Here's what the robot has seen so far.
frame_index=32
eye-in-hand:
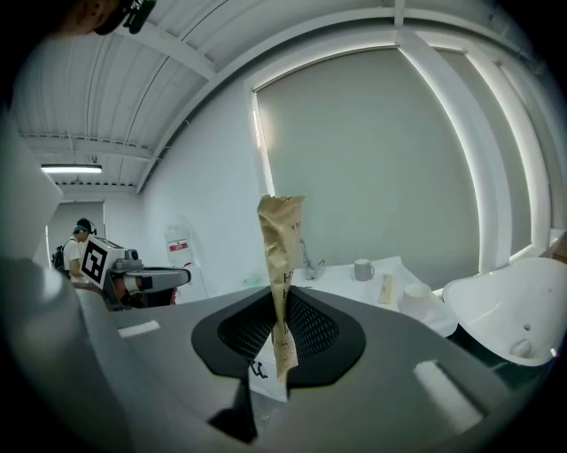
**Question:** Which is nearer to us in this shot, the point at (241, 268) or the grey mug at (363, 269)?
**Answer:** The grey mug at (363, 269)

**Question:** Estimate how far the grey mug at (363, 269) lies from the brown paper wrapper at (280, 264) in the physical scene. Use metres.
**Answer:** 0.640 m

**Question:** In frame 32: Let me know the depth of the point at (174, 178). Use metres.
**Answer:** 1.470 m

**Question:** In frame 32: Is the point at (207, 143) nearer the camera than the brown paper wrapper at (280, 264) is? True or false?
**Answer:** False

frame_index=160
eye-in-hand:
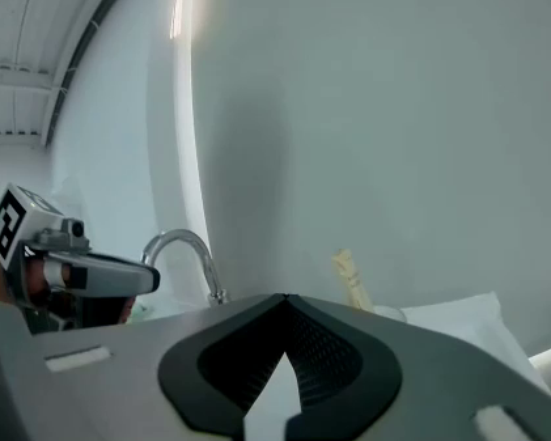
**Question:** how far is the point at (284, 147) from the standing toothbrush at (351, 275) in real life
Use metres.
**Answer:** 0.356 m

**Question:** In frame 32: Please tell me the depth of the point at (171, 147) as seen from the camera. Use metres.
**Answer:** 1.545 m

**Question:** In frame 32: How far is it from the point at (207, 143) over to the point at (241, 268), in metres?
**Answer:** 1.275 m

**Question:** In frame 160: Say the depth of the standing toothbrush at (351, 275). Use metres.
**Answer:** 0.286 m

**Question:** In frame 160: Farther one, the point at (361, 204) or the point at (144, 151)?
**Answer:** The point at (144, 151)

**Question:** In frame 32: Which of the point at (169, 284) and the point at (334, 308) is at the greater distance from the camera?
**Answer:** The point at (169, 284)

